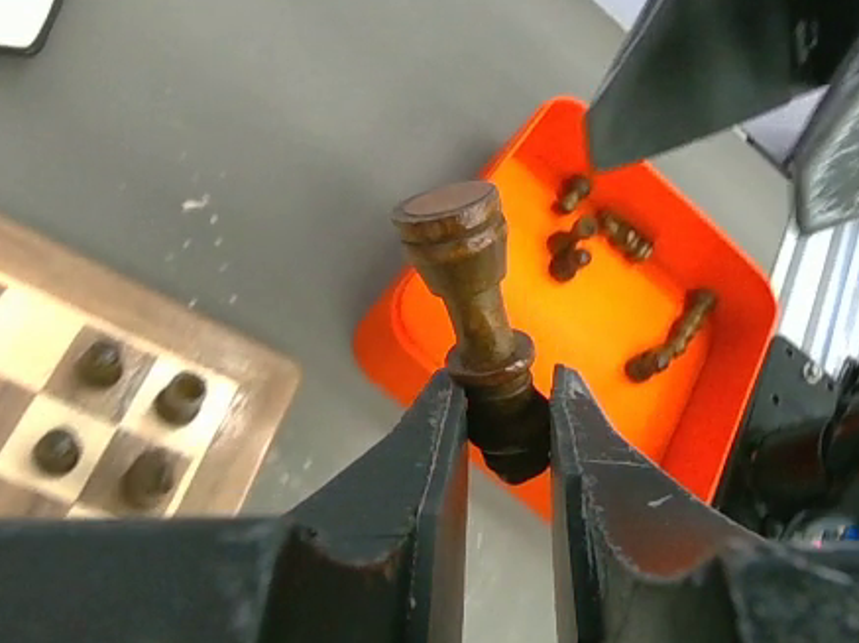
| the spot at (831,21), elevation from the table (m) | 0.26 |
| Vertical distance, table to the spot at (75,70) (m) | 0.00 |
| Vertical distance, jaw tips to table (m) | 0.22 |
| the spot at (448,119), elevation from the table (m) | 0.00 |
